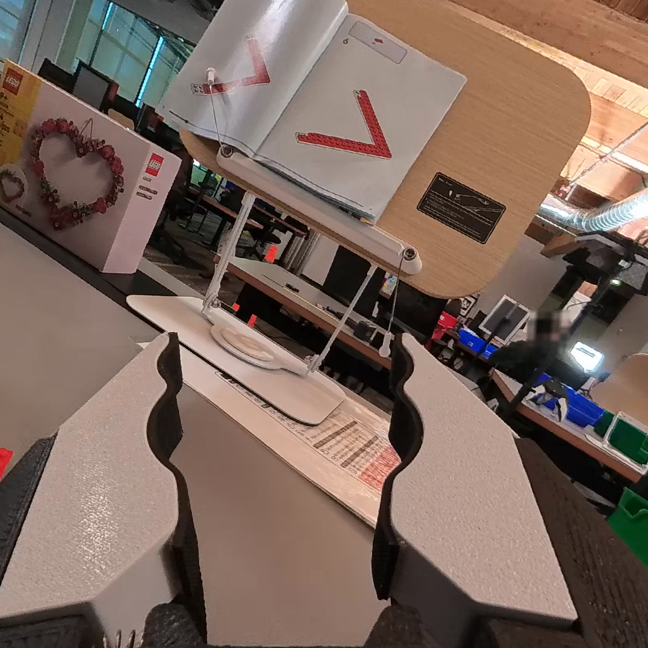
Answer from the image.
What's the z-distance of the spot at pixel <410, 251> from the camera?
(1) 20 cm (2) 41 cm
=> (2)
Determine the distance from the spot at pixel <216, 473> to the spot at pixel <155, 381>.
(1) 60 cm (2) 17 cm (3) 9 cm (4) 32 cm
=> (2)
In this picture, how far from the camera is the spot at pixel <155, 381>?
(1) 29 cm (2) 6 cm (3) 17 cm (4) 10 cm
=> (4)
Check: the spot at pixel <519, 504> nearer than 10 cm to camera?
(1) Yes (2) No
=> (1)
What's the camera's distance to the spot at pixel <216, 473>?
(1) 12 cm (2) 107 cm (3) 52 cm (4) 25 cm
=> (4)
Which sits further from the lens, the spot at pixel <108, 565> or the spot at pixel <360, 638>?
(1) the spot at pixel <108, 565> (2) the spot at pixel <360, 638>
=> (2)
Is the spot at pixel <26, 461> out past 5.3 cm from the camera?
(1) Yes (2) No
=> (1)
From the spot at pixel <26, 461>, how far is the spot at pixel <410, 251>?
(1) 102 cm (2) 61 cm (3) 171 cm (4) 36 cm
=> (4)
